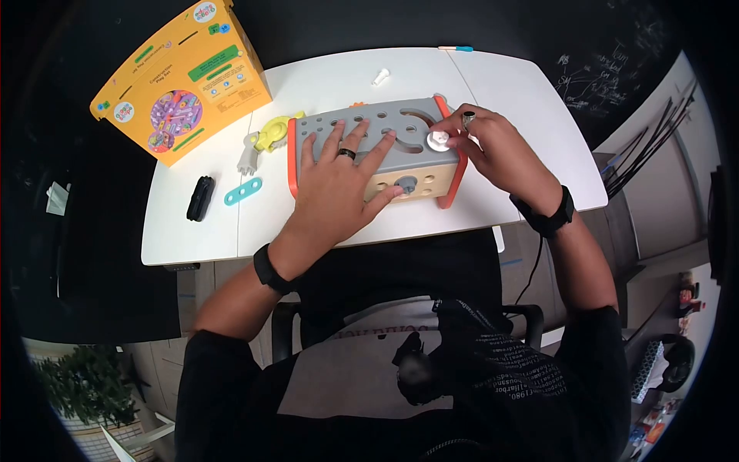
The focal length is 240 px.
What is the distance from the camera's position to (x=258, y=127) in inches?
21.28

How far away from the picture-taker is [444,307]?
0.338 m

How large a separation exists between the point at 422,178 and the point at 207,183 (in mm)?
506

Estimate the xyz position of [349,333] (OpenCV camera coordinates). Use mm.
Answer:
(-23, 155, 316)

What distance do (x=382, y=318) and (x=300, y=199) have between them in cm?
20.2

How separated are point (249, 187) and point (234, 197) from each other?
1.63 inches

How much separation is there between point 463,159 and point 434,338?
0.783 feet

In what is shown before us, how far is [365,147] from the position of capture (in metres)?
0.310

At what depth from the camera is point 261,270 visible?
0.266 m

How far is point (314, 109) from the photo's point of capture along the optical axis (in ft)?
1.762

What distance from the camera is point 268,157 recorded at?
1.654 feet

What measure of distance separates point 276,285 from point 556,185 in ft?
1.184

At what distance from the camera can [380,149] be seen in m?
0.292

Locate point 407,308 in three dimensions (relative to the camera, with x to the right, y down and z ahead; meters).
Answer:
(0.063, 0.125, 0.337)

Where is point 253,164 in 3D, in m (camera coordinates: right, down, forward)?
(-0.258, -0.141, 0.486)

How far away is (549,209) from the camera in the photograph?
20.5cm

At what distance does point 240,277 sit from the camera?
26.8 cm

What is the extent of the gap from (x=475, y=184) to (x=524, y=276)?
92.4cm
